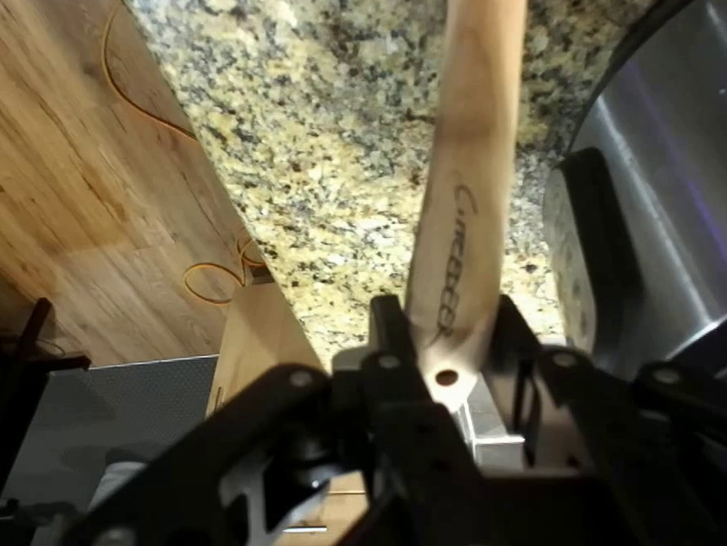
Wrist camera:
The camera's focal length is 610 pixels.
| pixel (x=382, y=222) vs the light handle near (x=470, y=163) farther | pixel (x=382, y=222) |
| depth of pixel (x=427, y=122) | 35.0 cm |
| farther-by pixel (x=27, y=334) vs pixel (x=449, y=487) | 189.8 cm |
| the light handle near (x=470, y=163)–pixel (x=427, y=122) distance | 21.1 cm |
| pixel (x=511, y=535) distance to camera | 8.3 cm |
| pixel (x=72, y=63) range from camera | 131.9 cm |
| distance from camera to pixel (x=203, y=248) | 176.9 cm |
